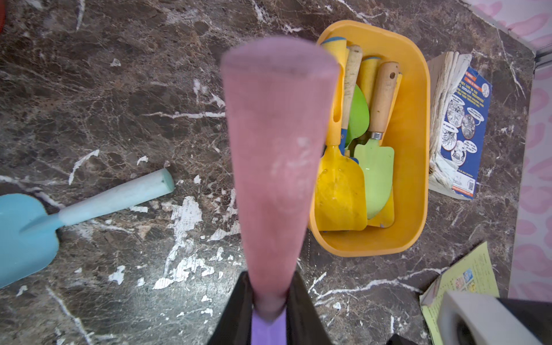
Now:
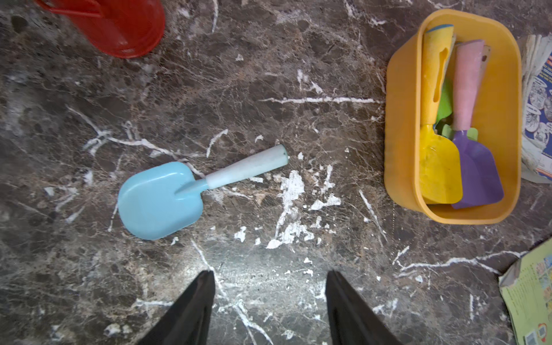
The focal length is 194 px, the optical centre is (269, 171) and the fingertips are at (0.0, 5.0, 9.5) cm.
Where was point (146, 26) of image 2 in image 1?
out of view
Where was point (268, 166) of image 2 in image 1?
[142, 196]
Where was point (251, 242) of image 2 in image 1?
[132, 283]
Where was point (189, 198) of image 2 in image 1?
[39, 237]
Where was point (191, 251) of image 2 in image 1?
[46, 302]
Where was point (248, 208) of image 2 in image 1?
[127, 244]
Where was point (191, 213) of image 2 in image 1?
[40, 256]
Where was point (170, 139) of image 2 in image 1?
[14, 163]
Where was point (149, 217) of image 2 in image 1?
out of view
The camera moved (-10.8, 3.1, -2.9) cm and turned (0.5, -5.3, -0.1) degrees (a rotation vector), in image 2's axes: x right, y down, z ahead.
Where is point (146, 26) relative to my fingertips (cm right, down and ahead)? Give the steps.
Match in image 1: out of view, so can't triangulate
Estimated depth ≈ 21.0 cm
Right of the camera ≈ -13.4 cm
Down from the camera ≈ -14.8 cm
From the fingertips = (right, down, depth) - fingertips = (-13.4, -14.8, 21.0) - (0.0, 5.0, 9.5) = (-13.4, -19.8, 11.5) cm
Would closing now pinch that exact spot? no
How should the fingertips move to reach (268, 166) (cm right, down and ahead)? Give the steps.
Match in image 1: (142, 196)
Lens distortion: small
Corrected for the turn = (142, 196) rotated by (-0.5, 5.3, 0.1) degrees = (166, 196)
Parallax in x = 166 - 268 = -102 px
Pixels from centre = 166 - 269 = -103 px
Depth = (focal length * move right - pixels from centre * move ahead) / parallax = (194 * (-10.8) - (-103) * (-2.9)) / (-102) = (-2095.2 - 298.7) / (-102) = -2393.9 / (-102) = 23.5 cm
Right of the camera = (x - centre x) * depth / focal length = (268 - 269) * 23.5 / 194 = -0.1 cm
Down from the camera = (y - centre y) * depth / focal length = (166 - 171) * 23.5 / 194 = -0.6 cm
From the fingertips = (right, down, depth) - fingertips = (-0.1, -0.6, 23.5) - (0.0, 5.0, 9.5) = (-0.1, -5.6, 14.0) cm
Would closing now pinch that exact spot? no
